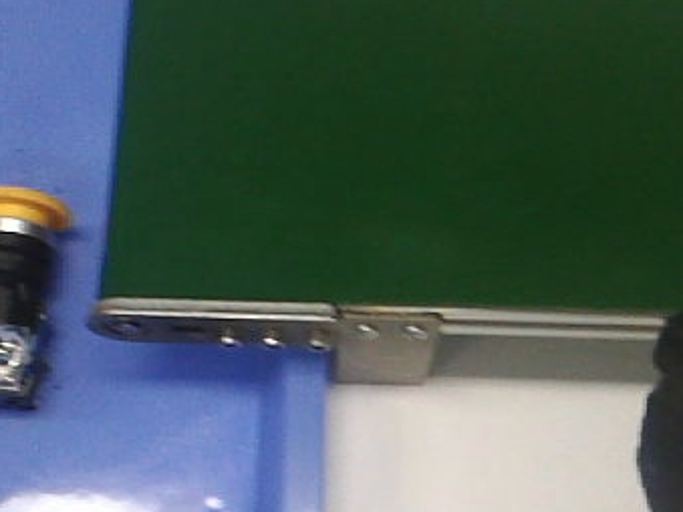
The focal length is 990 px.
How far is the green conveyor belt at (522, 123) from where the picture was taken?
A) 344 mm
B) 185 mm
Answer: A
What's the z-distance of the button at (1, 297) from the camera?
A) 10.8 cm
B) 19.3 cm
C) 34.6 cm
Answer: C
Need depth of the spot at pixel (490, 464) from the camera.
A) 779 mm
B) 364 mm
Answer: B
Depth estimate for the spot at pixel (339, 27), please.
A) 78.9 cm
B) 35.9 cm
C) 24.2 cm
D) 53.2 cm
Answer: B
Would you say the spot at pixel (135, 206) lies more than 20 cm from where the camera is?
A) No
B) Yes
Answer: B
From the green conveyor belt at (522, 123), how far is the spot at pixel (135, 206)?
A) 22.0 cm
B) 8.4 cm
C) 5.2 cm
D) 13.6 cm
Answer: D
